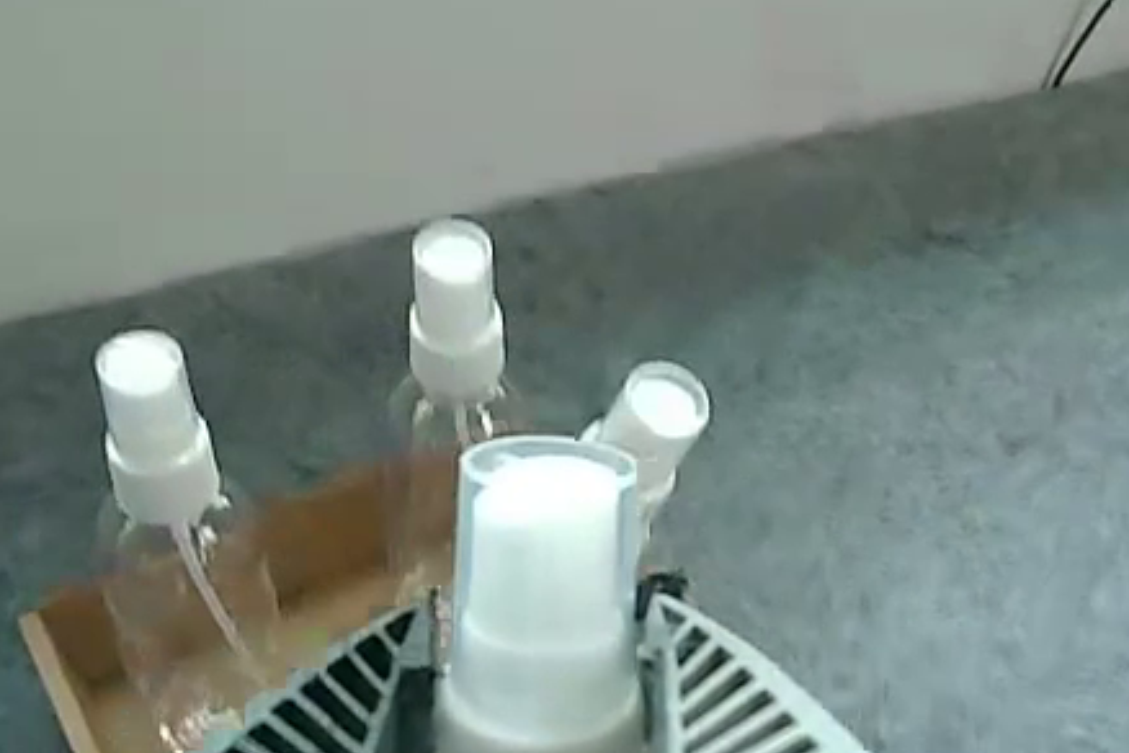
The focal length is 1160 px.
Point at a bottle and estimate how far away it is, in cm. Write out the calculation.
Position in the image: (186, 571)
Edges: (99, 558), (248, 517)
Apparent size = sqrt((248 - 99)^2 + (558 - 517)^2) = 155 px
Physical size: about 3.5 cm
Distance from the camera = focal length * physical size / apparent size = 1160 * 3.5 / 155 = 26.2 cm
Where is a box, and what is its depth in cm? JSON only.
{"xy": [328, 524], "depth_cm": 35.7}
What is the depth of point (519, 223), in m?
0.52
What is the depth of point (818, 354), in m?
0.47
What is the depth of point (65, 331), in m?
0.45
